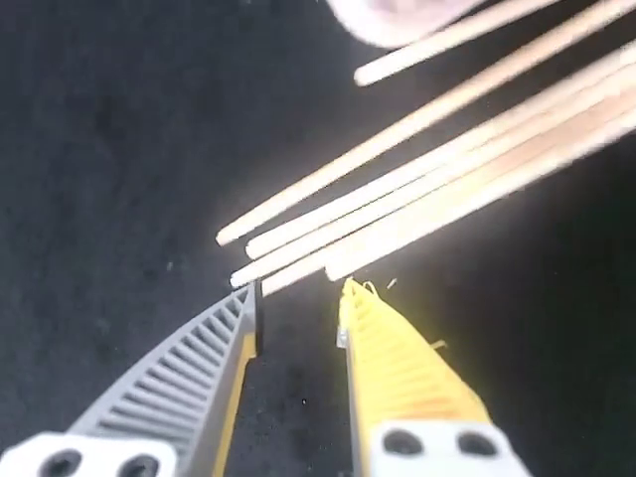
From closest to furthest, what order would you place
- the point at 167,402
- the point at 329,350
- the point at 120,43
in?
the point at 167,402 < the point at 120,43 < the point at 329,350

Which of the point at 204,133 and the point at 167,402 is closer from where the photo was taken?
the point at 167,402

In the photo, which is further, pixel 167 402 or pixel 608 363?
pixel 608 363

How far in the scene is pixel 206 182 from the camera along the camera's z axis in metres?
0.152

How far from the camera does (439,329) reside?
165mm

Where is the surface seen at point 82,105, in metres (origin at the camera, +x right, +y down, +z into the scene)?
(-0.072, -0.041, 0.146)

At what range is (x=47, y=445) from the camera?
7.0cm

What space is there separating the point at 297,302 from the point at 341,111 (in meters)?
0.068

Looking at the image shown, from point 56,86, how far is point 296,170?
0.265ft

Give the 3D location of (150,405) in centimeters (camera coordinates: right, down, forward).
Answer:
(-2.9, 3.2, 8.4)

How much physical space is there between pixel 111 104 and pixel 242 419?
0.121m

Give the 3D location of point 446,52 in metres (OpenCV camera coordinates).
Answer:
(0.044, -0.057, 0.143)

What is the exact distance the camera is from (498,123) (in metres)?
0.148

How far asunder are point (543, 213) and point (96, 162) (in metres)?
0.151

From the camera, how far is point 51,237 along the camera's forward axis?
6.10 inches

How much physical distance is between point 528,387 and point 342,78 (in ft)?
0.434

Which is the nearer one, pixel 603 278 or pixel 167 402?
pixel 167 402

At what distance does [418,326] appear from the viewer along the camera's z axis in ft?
0.541

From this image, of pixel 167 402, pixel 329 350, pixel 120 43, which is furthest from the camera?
pixel 329 350

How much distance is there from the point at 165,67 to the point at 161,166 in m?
0.031

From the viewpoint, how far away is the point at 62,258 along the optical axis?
0.157 m

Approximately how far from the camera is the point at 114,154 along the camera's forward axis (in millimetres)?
149

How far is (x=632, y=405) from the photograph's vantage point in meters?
0.173
